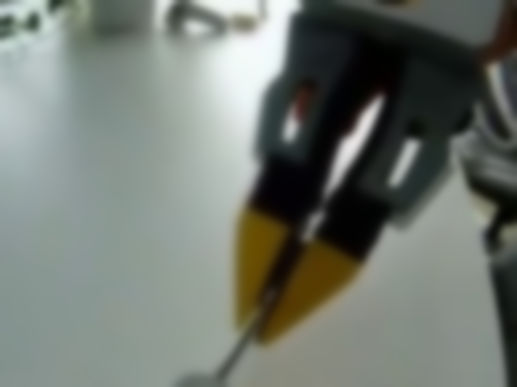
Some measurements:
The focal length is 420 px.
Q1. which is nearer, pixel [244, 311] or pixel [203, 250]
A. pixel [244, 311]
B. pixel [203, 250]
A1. A. pixel [244, 311]

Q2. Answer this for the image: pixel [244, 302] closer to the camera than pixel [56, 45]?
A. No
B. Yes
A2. B. Yes

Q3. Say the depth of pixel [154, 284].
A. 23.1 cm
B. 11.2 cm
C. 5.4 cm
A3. A. 23.1 cm

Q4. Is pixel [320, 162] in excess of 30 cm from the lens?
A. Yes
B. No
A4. B. No

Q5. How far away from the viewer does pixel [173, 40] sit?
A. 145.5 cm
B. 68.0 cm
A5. B. 68.0 cm

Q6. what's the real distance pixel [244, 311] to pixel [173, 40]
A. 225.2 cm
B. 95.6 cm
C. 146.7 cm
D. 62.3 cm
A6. D. 62.3 cm

